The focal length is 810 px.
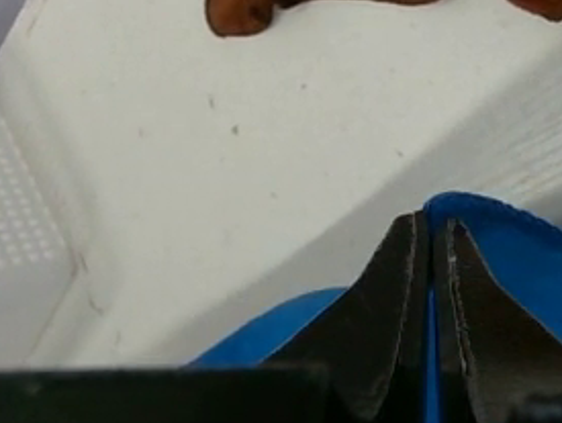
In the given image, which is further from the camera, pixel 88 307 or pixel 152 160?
pixel 88 307

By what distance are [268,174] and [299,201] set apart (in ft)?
0.094

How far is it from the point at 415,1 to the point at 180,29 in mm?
201

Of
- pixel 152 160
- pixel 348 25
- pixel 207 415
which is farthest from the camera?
pixel 152 160

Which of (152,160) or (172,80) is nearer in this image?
(172,80)

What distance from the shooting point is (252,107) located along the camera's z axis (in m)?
0.474

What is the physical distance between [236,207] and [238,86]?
0.248 ft

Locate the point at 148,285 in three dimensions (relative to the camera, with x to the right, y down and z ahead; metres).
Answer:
(-0.093, 0.052, 0.618)

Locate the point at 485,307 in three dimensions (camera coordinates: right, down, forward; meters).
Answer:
(0.025, 0.012, 0.097)

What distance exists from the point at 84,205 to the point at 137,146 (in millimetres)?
108

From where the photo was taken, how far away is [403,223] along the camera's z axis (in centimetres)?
13.9

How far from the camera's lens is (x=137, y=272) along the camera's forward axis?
62.5 centimetres

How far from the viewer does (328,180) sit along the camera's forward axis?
437 mm

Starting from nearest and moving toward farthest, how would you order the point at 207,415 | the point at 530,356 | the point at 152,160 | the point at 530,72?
the point at 207,415 < the point at 530,356 < the point at 530,72 < the point at 152,160

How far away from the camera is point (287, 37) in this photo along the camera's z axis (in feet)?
1.428

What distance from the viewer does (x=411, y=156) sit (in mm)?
385

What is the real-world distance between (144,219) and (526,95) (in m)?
0.343

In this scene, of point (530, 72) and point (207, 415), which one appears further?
point (530, 72)

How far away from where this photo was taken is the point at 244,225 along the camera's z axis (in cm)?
50.7

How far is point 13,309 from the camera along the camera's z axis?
66.0 centimetres

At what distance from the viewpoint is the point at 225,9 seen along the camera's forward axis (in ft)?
1.495

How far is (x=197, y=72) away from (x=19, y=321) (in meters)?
0.296

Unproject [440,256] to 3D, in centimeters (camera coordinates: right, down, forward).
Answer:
(2.4, 0.7, 12.0)
